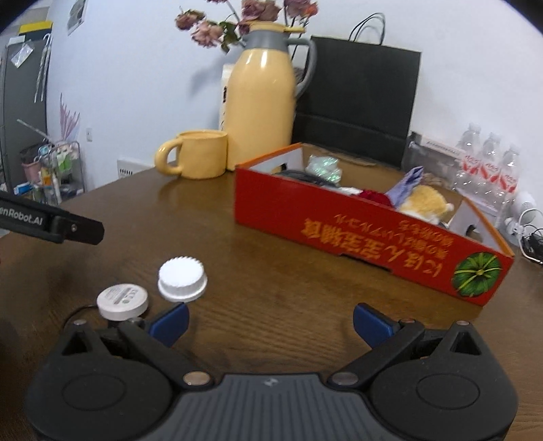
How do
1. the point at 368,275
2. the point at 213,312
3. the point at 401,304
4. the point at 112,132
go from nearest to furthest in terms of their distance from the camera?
the point at 213,312
the point at 401,304
the point at 368,275
the point at 112,132

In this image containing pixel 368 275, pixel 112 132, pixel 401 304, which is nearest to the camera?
pixel 401 304

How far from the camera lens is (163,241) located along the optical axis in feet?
0.827

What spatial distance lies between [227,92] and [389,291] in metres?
0.441

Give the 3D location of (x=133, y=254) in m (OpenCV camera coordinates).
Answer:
(-0.139, 0.010, 0.226)

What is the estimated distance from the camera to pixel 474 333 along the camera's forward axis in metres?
0.067

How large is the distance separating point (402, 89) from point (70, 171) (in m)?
1.817

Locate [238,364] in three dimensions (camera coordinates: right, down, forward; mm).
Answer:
(-21, 76, 147)

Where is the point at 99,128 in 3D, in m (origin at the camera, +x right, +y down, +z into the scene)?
(-0.967, -0.655, 1.061)

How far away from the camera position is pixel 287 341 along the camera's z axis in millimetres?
167

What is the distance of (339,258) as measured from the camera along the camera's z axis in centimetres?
26.0

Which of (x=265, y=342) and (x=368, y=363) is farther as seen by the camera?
(x=265, y=342)

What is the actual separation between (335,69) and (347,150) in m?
0.190

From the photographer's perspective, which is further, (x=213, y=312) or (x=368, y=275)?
(x=368, y=275)

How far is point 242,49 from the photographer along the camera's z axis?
586 millimetres

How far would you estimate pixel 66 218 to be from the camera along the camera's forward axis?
0.420 feet

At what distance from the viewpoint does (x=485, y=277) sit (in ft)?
0.634

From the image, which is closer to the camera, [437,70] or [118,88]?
[437,70]

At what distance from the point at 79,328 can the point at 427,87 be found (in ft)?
2.299

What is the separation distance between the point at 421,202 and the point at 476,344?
0.257m

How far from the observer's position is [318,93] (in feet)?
1.561

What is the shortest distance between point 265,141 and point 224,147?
0.254ft

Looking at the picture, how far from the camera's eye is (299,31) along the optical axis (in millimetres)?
343
